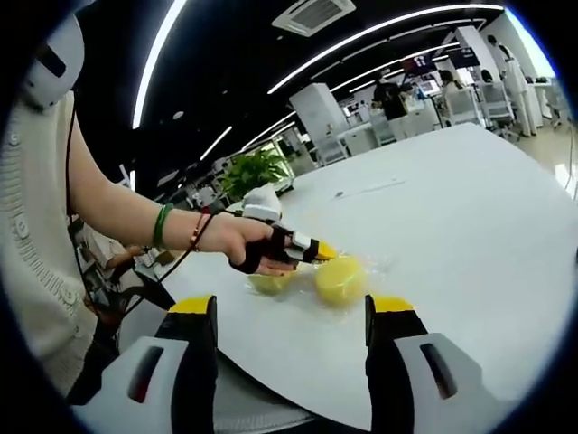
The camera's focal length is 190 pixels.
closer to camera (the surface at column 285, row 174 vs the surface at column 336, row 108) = surface at column 285, row 174
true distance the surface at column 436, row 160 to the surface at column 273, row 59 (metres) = 3.80
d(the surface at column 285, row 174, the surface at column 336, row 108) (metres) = 5.50
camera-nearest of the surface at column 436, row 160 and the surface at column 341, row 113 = surface at column 436, row 160
